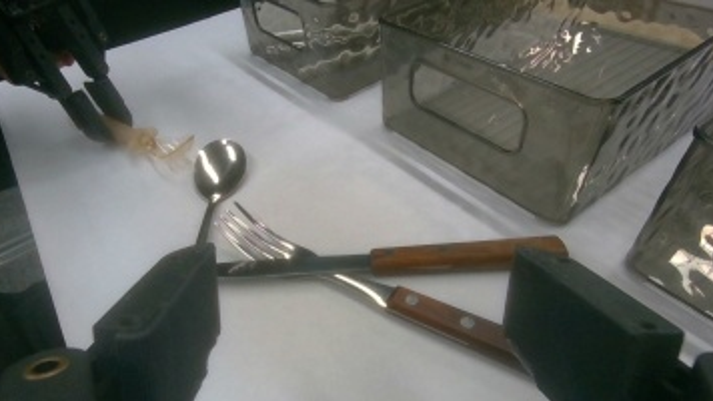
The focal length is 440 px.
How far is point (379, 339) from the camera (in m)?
0.203
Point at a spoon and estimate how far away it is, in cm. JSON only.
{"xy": [221, 159], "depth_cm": 29.7}
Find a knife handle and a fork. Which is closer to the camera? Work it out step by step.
Knife handle: at (483, 255), depth ≈ 21.8 cm
Fork: at (247, 233), depth ≈ 26.0 cm
Compare the depths: 21.8 < 26.0
Closer to the camera: knife handle
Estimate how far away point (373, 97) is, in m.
0.356
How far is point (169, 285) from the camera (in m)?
0.078
